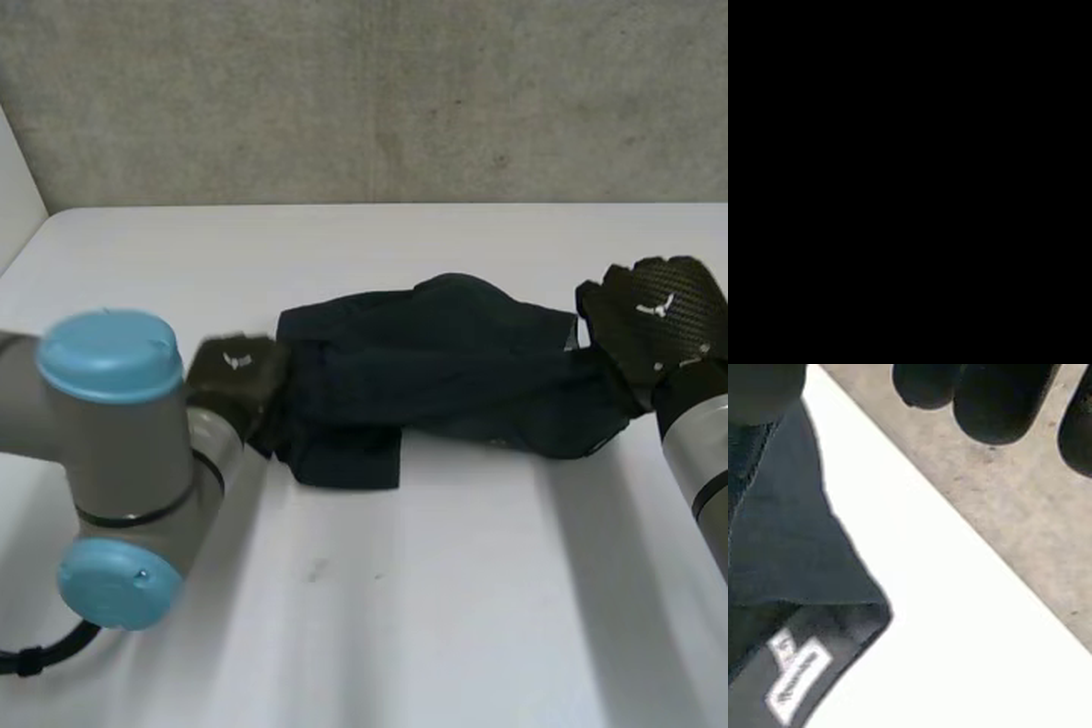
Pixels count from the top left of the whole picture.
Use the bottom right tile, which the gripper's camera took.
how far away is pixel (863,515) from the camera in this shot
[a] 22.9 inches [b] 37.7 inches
[a] 22.9 inches
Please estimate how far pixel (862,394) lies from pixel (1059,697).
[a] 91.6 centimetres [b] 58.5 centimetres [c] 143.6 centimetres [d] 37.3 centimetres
[d] 37.3 centimetres
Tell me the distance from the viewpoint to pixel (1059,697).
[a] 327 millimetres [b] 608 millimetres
[b] 608 millimetres
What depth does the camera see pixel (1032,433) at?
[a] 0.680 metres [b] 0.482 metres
[a] 0.680 metres
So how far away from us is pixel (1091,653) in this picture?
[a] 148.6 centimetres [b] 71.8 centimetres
[b] 71.8 centimetres
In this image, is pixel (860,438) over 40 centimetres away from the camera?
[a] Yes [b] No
[a] Yes
